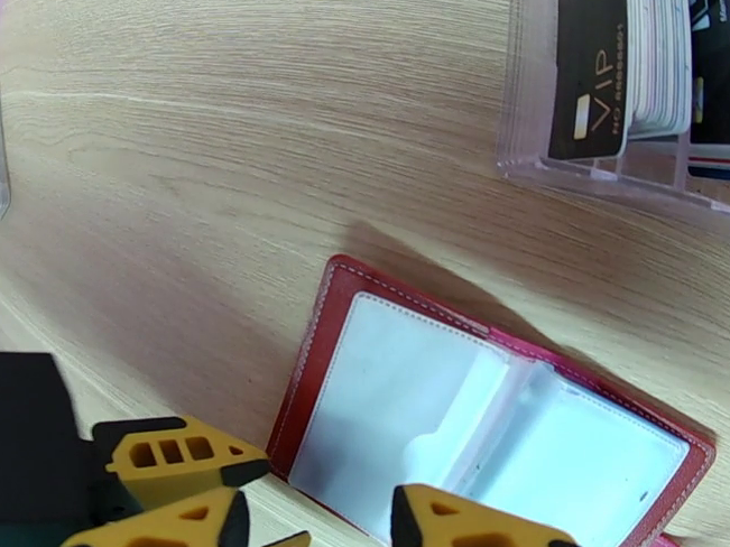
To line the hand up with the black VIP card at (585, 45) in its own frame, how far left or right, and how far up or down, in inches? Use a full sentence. The alignment correction needed for the black VIP card at (585, 45) in gripper coordinates is 2.4 inches to the right and 3.6 inches up.
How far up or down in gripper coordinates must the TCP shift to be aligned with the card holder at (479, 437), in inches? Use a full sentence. The up/down move of the end effector in its own frame that lines it up with the card holder at (479, 437) is 1.1 inches down.
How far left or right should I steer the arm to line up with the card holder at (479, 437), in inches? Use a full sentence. The horizontal offset in the image from the tool tip to the card holder at (479, 437) is 2.1 inches to the right.
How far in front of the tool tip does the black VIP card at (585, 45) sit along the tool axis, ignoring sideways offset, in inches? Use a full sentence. The along-axis distance from the fingertips to the black VIP card at (585, 45) works out to 1.6 inches.
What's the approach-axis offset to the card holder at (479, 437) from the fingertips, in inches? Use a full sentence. The approach depth from the fingertips to the card holder at (479, 437) is about 1.7 inches.
